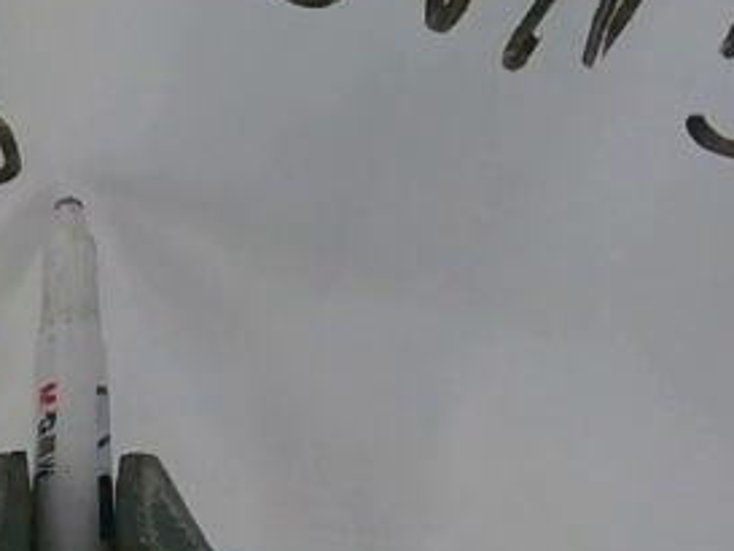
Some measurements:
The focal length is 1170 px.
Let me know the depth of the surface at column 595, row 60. ~18.6 centimeters
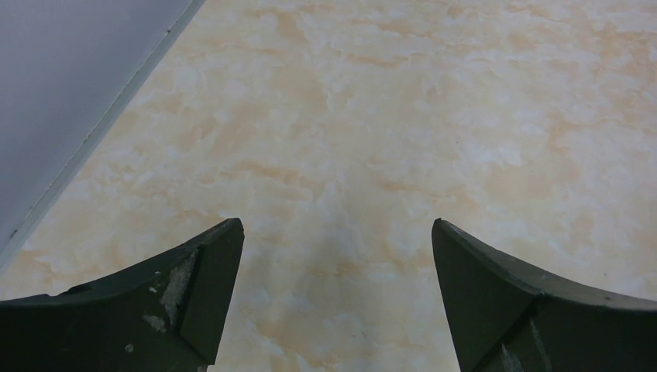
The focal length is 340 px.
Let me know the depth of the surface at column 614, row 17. ~34.4 centimeters
